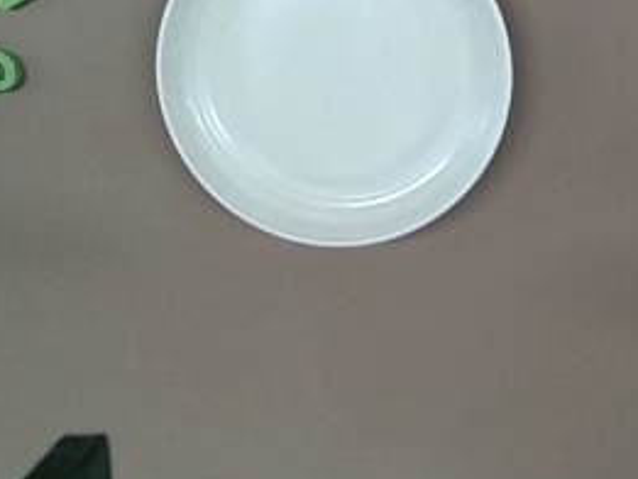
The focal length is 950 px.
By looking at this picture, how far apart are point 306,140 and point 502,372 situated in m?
0.188

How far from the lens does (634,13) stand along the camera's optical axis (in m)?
0.507

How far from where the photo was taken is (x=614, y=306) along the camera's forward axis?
1.855ft

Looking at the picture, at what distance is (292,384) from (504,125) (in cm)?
21.3

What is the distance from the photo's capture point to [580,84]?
20.68 inches

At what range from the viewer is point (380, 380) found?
0.608 meters

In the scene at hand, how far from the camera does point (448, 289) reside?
1.904 feet

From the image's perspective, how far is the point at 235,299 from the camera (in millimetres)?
606

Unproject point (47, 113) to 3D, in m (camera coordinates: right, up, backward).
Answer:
(-0.159, 0.077, -0.587)

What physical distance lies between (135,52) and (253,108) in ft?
0.249

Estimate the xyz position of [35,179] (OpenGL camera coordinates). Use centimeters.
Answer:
(-16.9, 3.8, -60.2)

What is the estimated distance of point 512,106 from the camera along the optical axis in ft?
1.760

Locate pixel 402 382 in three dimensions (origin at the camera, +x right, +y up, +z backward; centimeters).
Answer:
(5.4, -8.8, -60.5)

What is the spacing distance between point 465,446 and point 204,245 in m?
0.207

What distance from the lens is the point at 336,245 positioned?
0.566 meters

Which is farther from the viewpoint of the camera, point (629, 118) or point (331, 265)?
point (331, 265)

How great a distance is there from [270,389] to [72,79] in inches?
8.89

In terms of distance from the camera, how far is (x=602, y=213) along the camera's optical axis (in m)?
0.548

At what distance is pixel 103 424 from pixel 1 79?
228 mm
